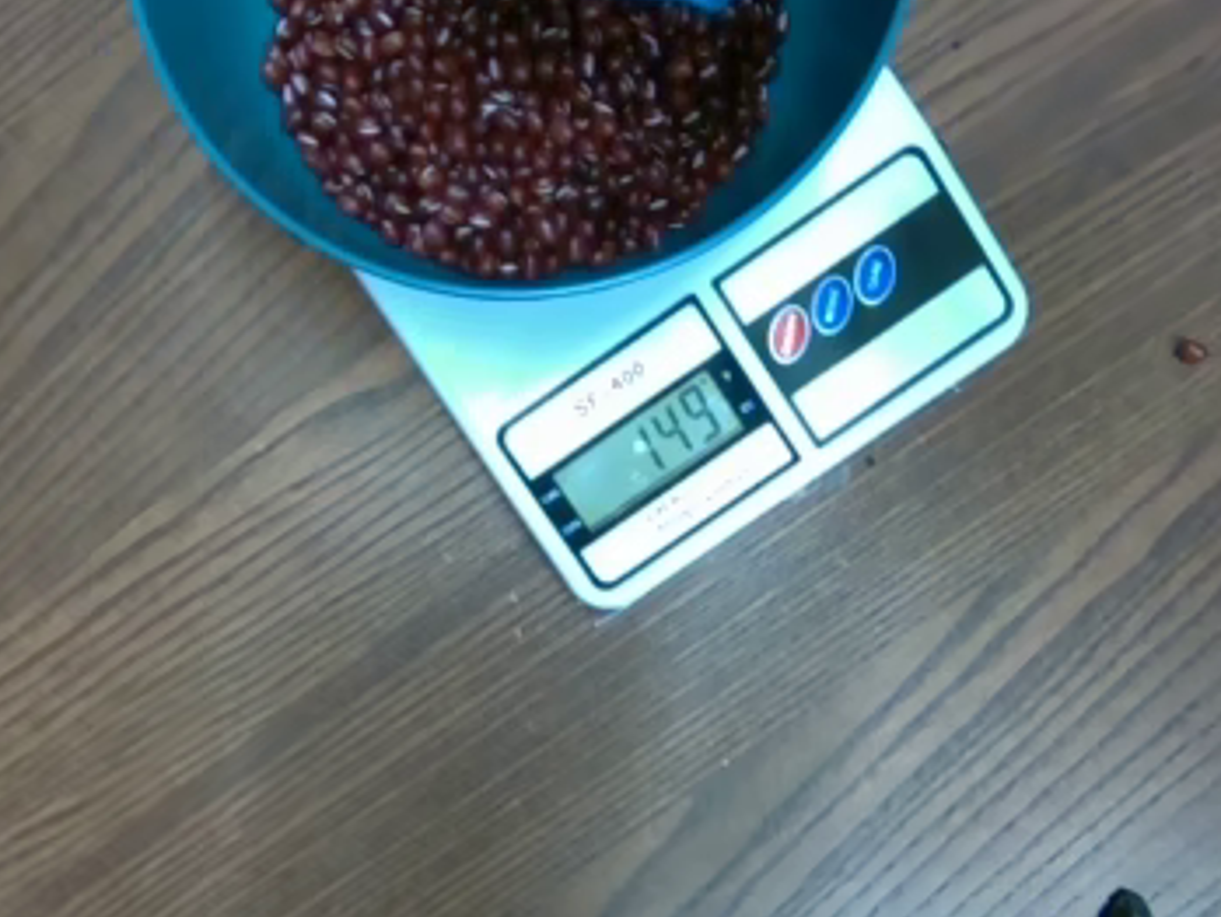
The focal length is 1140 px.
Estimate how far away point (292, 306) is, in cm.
34.1
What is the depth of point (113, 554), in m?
0.346
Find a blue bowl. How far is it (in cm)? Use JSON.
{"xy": [215, 61], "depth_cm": 26.4}
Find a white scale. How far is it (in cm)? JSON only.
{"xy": [659, 400], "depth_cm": 32.1}
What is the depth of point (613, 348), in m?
0.317
